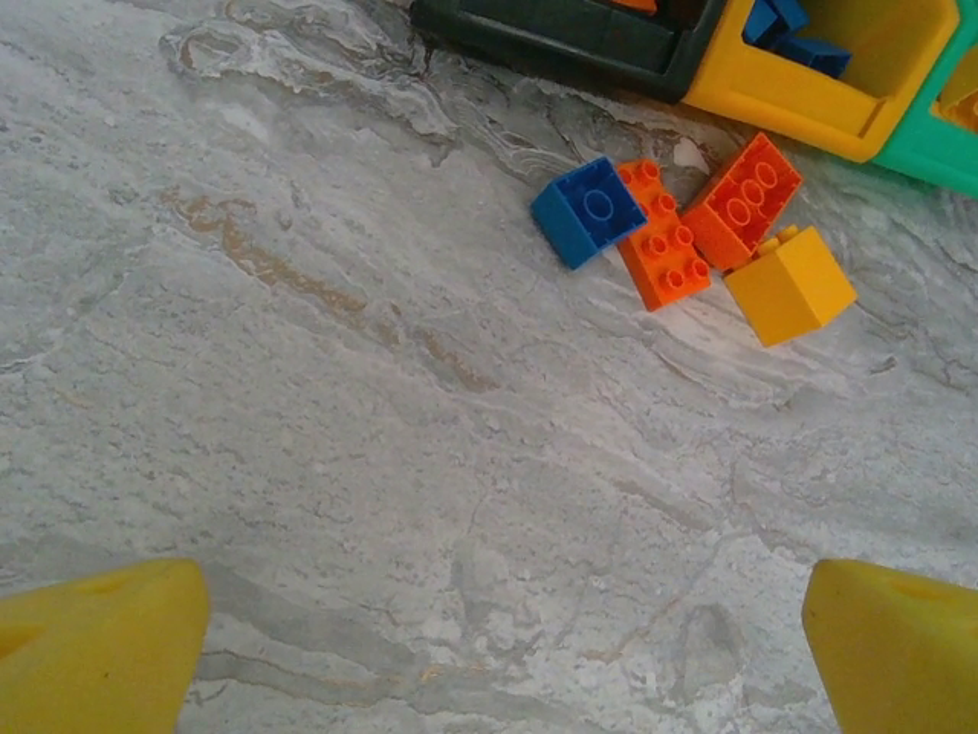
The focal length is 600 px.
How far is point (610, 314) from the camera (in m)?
0.246
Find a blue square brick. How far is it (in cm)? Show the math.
Pixel: (586, 213)
Edges: (547, 236), (624, 186)
Size in the image = √((624 − 547)² + (236 − 186)²) = 92 px
Real size ≈ 3.7 cm
Distance = focal length × real size ÷ size in the image = 600 × 3.7 ÷ 92 = 24.1 cm
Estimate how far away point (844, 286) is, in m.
0.261
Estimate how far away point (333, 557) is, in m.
0.180
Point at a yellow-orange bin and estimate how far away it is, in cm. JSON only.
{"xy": [847, 115], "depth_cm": 28.4}
